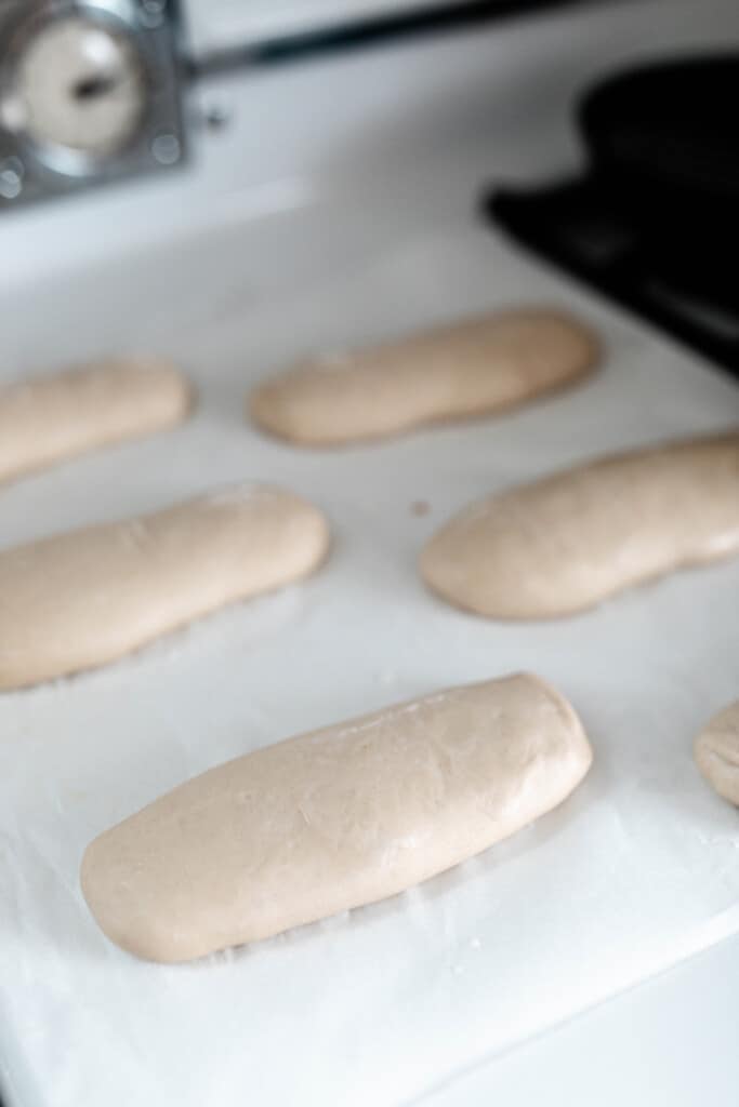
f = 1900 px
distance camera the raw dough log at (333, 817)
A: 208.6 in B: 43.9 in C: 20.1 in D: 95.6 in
C
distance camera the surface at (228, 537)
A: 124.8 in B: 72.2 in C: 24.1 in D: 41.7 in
C
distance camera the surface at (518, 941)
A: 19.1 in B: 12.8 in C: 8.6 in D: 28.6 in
A
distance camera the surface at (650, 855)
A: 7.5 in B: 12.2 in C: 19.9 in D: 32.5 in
C
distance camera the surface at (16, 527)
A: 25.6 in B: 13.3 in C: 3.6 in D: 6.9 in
A
